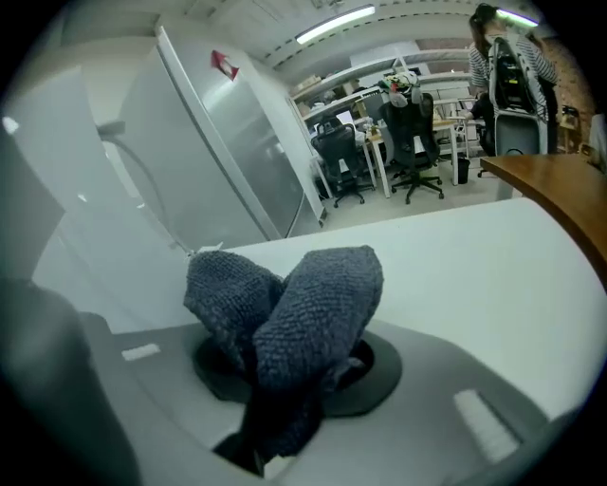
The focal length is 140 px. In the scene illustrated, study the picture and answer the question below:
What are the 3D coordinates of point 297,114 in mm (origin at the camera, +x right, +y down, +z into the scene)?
(-98, -2139, 1972)

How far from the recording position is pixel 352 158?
4.885ft

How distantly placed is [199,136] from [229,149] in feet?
0.32

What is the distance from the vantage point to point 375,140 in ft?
4.00

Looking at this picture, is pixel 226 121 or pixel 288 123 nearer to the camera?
pixel 226 121

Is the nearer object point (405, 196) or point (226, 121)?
point (226, 121)

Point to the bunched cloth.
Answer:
(295, 314)

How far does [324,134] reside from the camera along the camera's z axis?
1.32m

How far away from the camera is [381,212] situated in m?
1.40

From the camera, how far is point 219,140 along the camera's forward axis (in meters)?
0.28

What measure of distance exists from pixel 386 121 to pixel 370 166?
2.883 ft

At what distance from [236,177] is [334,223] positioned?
1408 millimetres

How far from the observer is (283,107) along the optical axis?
172.2 centimetres

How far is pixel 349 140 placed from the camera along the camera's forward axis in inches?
54.31

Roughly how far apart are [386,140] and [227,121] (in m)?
1.47

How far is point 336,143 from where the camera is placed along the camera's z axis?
1391 mm

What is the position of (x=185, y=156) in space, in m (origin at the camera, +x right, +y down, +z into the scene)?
(-0.342, -0.245, 0.312)

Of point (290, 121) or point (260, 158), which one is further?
point (290, 121)
